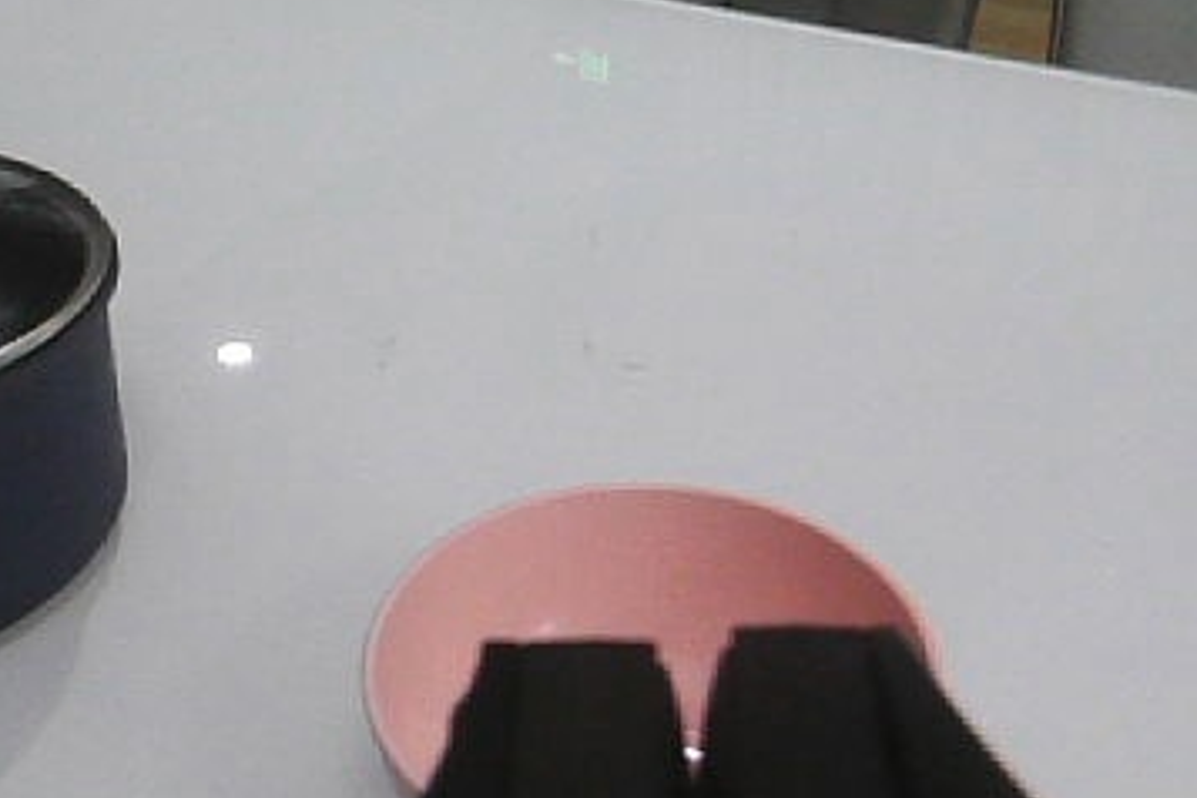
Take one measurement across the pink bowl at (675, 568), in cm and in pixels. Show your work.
Real size ≈ 13.1 cm
Opposite edges: (367, 658), (891, 577)
Apparent size = √((891 - 367)² + (658 - 577)²) = 530 px
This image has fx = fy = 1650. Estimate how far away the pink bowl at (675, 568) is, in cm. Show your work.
Depth = focal length · real size / apparent size = 1650 · 13.1 / 530 = 40.8 cm
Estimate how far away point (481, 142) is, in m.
0.78
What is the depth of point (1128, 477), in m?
0.56
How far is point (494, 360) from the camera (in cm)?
60.9
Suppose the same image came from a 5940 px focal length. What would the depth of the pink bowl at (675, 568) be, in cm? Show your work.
Depth = focal length · real size / apparent size = 5940 · 13.1 / 530 = 146.8 cm
